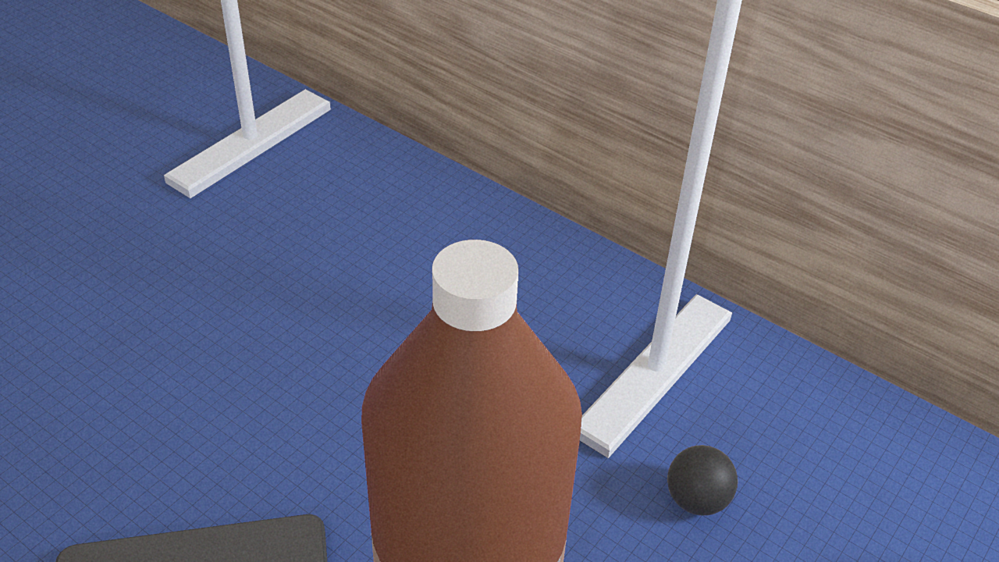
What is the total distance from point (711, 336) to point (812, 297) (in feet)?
0.494

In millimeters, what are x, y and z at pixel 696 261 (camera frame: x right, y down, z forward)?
(170, -17, 942)

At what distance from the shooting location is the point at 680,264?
0.676 meters

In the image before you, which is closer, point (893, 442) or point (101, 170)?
point (893, 442)

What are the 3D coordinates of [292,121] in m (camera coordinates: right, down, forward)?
(-0.178, -0.137, 0.938)

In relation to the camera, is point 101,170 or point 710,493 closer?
point 710,493

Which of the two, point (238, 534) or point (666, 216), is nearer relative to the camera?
point (238, 534)

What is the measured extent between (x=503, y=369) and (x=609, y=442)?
326 mm

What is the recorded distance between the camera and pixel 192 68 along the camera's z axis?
1012 millimetres

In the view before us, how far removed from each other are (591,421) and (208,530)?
24.9 cm

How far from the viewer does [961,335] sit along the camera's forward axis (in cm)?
81.3

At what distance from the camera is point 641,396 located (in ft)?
2.396

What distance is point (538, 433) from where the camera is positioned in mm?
406

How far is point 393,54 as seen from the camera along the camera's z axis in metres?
1.038

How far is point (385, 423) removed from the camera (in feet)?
1.354

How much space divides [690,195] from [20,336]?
475mm

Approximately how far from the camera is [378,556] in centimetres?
47.5

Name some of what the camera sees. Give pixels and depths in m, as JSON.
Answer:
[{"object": "ball", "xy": [702, 480], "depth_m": 0.651}]
